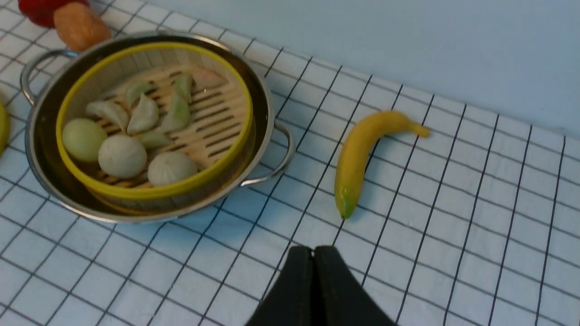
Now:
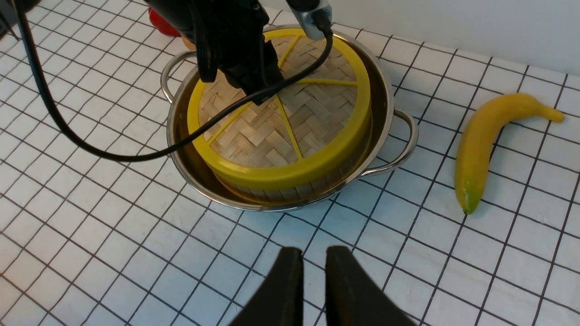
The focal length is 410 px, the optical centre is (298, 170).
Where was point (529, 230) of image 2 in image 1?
[397, 232]
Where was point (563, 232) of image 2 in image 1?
[425, 234]
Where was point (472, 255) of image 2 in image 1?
[348, 256]
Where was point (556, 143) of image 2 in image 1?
[422, 156]
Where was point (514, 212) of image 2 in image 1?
[385, 216]
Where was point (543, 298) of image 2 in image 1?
[406, 293]
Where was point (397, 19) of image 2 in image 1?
[288, 32]
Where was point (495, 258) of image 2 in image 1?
[367, 259]
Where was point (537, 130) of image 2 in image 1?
[407, 144]
